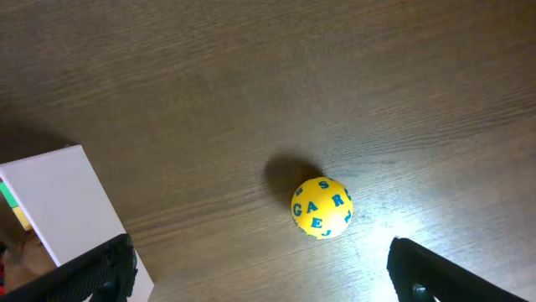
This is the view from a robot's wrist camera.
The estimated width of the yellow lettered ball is 6.1 centimeters.
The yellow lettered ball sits 26.5 centimeters from the camera.
